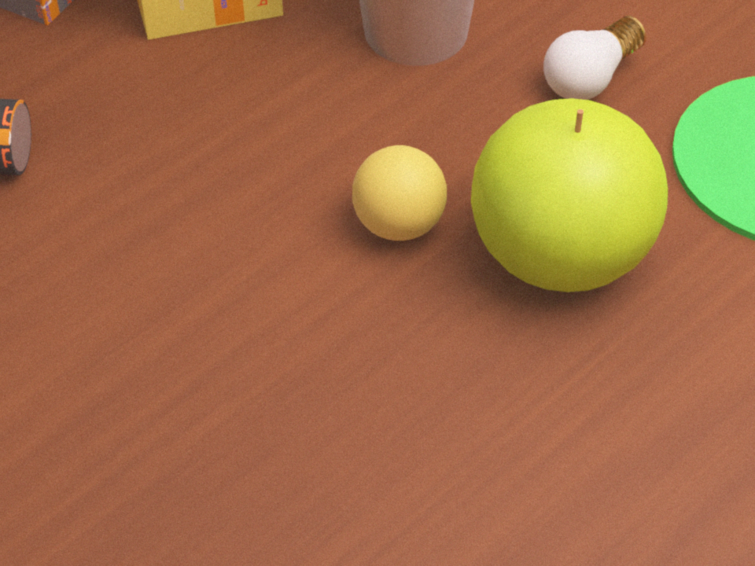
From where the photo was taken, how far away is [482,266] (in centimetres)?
62.7

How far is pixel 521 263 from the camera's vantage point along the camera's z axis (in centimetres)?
58.6

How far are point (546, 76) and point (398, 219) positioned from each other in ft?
0.392

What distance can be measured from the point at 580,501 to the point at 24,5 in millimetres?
368

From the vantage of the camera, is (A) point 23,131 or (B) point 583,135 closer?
(B) point 583,135

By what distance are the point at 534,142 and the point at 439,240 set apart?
0.079 meters

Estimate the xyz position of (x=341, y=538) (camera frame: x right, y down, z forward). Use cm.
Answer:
(-1.3, 9.3, 54.4)

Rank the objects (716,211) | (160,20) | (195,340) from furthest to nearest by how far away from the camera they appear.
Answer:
(160,20) > (716,211) > (195,340)

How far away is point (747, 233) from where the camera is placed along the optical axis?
0.636m

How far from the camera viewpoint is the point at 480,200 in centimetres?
59.0

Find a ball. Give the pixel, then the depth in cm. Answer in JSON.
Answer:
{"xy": [399, 192], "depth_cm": 60.7}

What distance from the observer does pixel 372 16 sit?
69.4 cm

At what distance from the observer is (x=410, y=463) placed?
0.565 meters

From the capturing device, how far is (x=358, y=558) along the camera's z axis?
1.768 feet

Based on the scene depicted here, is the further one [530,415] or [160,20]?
[160,20]

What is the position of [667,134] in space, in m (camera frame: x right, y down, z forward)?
(0.131, -0.067, 0.678)

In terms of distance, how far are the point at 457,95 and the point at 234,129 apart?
104 millimetres

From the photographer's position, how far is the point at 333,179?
0.660m
